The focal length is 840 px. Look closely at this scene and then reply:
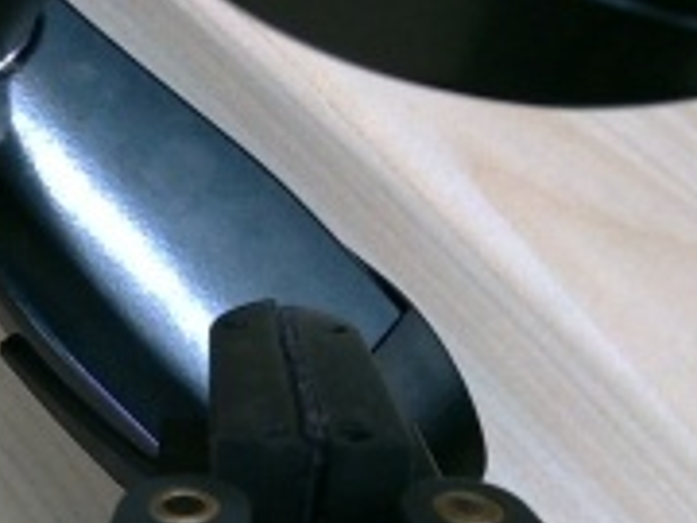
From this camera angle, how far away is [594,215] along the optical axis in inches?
6.75

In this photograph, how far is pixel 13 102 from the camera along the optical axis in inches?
4.95

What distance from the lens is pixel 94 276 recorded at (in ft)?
0.379

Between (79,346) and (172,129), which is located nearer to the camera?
(79,346)

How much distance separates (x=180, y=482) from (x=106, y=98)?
9.0 centimetres

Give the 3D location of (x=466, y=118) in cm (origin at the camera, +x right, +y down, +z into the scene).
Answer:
(2.2, -2.8, 17.5)

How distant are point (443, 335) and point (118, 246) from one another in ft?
0.191

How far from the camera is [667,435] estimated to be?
15.0cm

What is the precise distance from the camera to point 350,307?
4.90 inches

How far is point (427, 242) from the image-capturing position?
0.156 metres

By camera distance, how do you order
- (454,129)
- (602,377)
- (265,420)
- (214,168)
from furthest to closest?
1. (454,129)
2. (602,377)
3. (214,168)
4. (265,420)

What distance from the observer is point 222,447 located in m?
0.060

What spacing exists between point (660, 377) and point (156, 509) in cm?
12.1

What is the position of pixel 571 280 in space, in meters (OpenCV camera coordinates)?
(0.039, 0.004, 0.161)

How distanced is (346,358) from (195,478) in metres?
0.024

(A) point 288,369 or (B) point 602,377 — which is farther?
(B) point 602,377

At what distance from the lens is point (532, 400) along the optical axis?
0.145m

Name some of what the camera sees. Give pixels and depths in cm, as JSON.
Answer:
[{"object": "glossy dark shell", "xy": [141, 269], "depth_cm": 11.8}]
